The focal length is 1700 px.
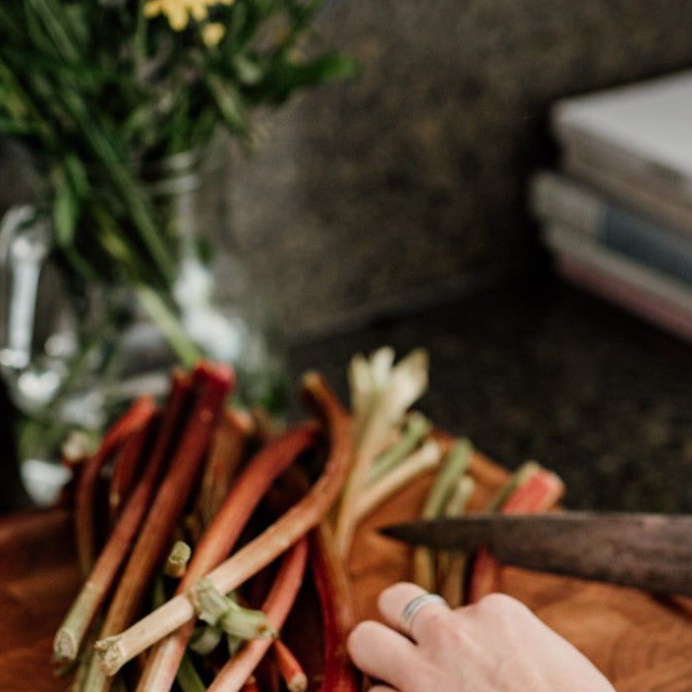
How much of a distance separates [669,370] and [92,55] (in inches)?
23.6

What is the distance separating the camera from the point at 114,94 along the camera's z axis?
1.15 m

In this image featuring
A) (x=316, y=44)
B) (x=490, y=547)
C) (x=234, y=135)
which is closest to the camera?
(x=490, y=547)

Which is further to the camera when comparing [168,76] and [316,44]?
[316,44]

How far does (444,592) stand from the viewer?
1.03 meters

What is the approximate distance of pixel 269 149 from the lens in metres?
1.47

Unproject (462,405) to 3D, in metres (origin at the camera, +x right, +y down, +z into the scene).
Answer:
(0.10, 0.05, 1.43)

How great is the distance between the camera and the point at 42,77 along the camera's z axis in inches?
43.7

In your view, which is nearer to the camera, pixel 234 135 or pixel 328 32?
pixel 234 135

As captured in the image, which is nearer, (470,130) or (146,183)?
(146,183)

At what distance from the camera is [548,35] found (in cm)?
159

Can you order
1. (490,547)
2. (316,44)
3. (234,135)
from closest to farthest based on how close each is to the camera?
(490,547) < (234,135) < (316,44)

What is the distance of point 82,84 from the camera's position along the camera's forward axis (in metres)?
1.11

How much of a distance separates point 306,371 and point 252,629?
2.02 ft

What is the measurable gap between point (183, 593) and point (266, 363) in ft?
1.23

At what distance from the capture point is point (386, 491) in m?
1.15

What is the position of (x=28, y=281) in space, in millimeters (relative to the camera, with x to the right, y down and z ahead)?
(-228, -46, 1220)

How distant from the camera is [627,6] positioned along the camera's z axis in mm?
1616

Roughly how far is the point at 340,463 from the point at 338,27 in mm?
527

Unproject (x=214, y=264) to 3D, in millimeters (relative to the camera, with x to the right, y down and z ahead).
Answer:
(-95, -59, 1234)

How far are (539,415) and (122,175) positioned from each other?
0.44 meters

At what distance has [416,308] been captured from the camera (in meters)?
1.61

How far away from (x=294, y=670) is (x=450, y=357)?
0.64m
